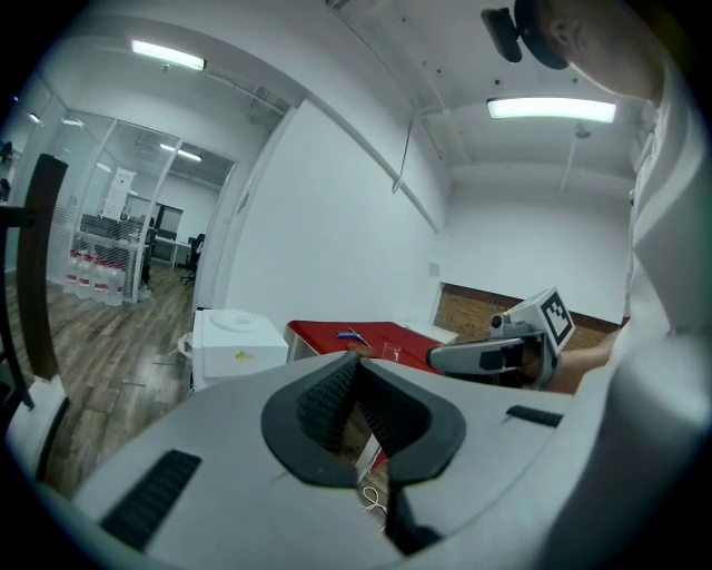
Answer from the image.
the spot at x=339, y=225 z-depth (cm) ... 111
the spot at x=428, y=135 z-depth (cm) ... 165
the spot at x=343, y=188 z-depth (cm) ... 106
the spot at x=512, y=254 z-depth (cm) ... 174
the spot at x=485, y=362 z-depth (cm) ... 13
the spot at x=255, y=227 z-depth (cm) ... 75
